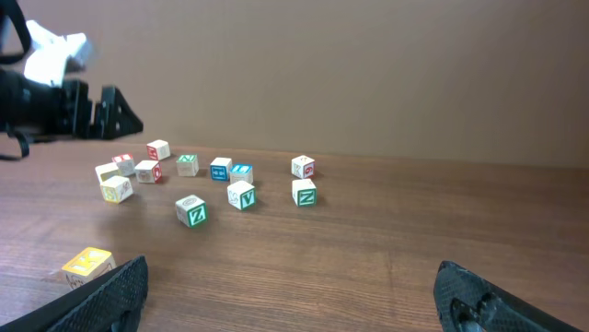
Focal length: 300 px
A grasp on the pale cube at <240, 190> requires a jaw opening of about 0.041 m.
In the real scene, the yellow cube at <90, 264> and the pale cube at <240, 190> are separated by 0.209 m, point to point.
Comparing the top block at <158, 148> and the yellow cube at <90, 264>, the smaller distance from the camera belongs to the yellow cube.
